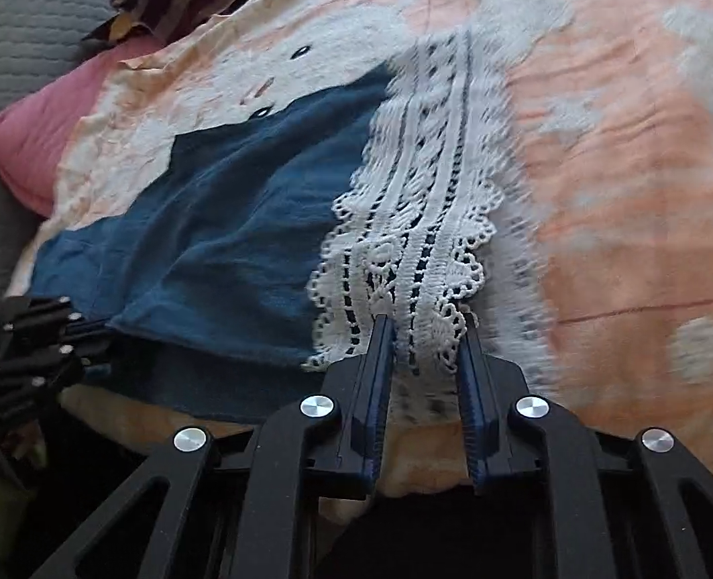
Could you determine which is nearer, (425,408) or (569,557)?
(569,557)

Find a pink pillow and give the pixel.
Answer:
[17, 138]

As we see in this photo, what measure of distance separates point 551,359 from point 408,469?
6.9 cm

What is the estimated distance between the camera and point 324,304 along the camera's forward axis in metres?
0.156

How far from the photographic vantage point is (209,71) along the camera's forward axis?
0.570 m

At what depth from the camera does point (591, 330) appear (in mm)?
120

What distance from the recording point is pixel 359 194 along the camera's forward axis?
18.2 cm

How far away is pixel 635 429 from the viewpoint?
10.5 centimetres

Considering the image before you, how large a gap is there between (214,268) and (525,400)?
157 millimetres

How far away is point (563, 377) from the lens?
121 mm

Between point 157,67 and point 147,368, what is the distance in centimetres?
68.9

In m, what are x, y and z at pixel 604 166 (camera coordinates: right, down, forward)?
(0.099, -0.047, 0.139)

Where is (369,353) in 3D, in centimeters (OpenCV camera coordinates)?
(0.3, 1.6, 10.5)

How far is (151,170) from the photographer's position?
45.7cm

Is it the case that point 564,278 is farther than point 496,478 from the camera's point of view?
Yes

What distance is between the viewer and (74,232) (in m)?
0.395

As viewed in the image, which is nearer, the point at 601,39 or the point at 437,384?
the point at 437,384

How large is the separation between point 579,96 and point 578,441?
6.90 inches
